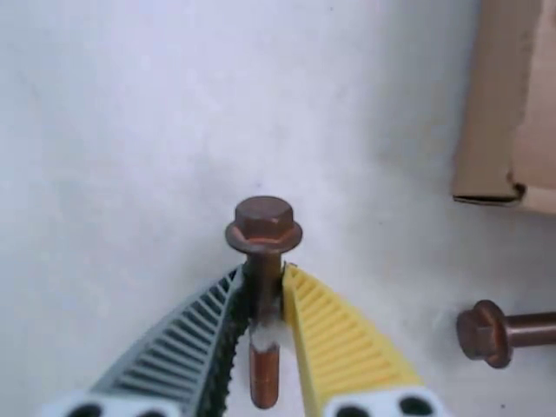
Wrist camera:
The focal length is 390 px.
Pixel x=21, y=80 and the bolt at x=263, y=229: which one is nearer to the camera?
the bolt at x=263, y=229
depth of pixel x=356, y=199
approx. 132 millimeters
Which object, pixel x=331, y=237 or pixel x=150, y=369, has more distance to the camera?
pixel x=331, y=237
